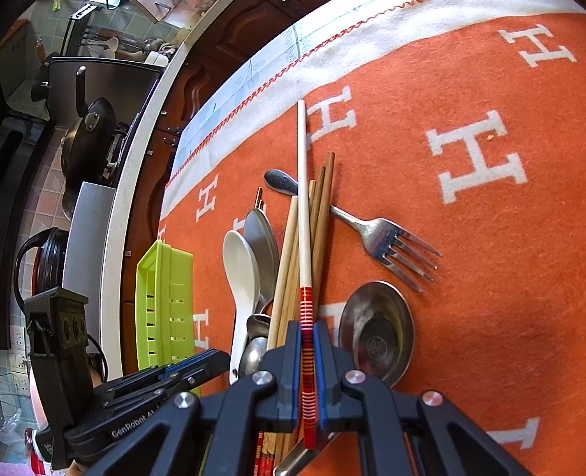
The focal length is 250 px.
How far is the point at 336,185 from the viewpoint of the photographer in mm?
152

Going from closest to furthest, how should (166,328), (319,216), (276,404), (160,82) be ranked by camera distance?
(276,404), (319,216), (166,328), (160,82)

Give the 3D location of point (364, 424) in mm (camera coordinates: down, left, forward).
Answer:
(52, -20, 55)

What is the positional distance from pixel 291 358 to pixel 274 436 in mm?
105

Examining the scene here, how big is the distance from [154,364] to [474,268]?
0.376 metres

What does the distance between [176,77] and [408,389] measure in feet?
2.725

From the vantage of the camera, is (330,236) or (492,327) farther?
(330,236)

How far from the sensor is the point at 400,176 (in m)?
0.123

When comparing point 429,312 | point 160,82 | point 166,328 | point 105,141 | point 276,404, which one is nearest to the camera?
point 276,404

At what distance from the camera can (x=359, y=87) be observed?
0.508 ft

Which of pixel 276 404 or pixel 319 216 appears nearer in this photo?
pixel 276 404

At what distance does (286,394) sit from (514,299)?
0.098m

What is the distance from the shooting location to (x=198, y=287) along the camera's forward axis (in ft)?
0.847

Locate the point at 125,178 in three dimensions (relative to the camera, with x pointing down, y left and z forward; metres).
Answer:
(-0.131, 0.346, 0.427)

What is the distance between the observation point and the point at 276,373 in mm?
80

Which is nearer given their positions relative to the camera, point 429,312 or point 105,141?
point 429,312

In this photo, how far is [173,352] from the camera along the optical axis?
8.71 inches

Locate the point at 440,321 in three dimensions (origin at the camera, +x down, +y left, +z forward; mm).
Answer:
(36, -66, 94)

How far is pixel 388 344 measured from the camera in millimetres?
105

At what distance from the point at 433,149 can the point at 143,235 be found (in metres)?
0.514

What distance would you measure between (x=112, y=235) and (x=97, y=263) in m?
0.076

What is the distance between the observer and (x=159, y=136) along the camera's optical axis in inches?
20.45

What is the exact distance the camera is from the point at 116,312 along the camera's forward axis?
35.9 cm
